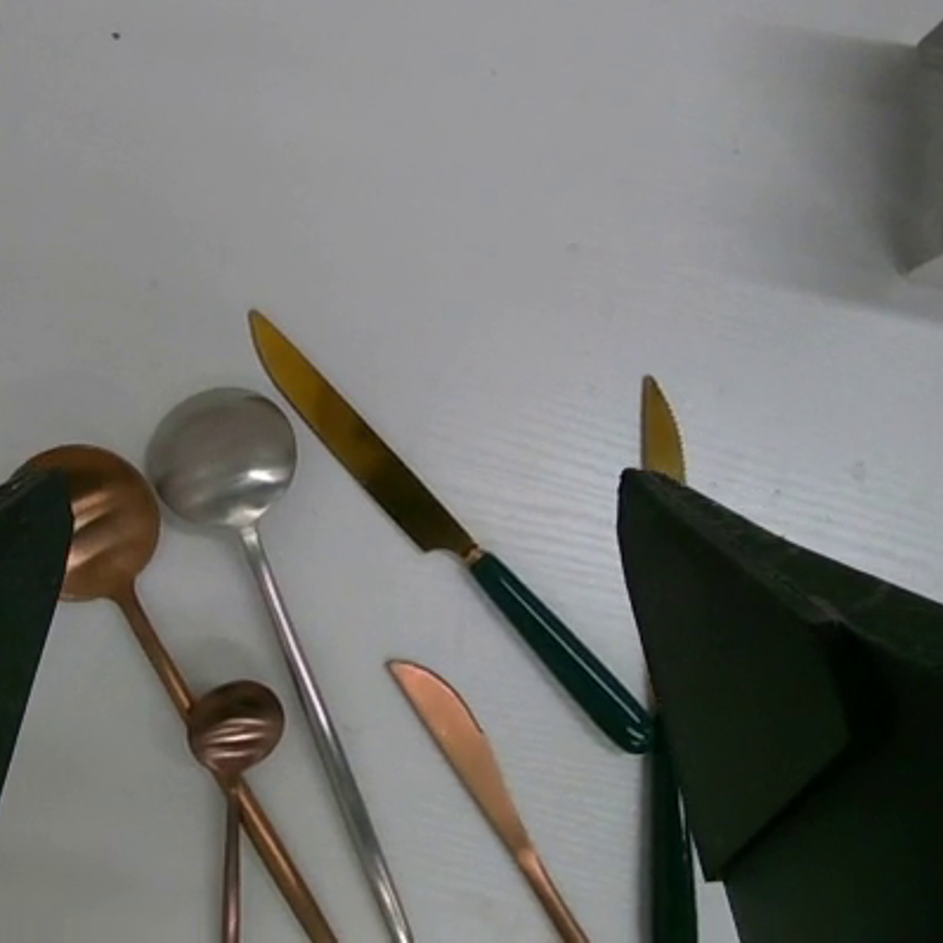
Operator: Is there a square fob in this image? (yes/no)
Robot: No.
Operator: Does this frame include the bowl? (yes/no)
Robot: No.
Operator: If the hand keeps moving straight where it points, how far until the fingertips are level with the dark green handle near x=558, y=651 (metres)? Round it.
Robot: 0.04 metres.
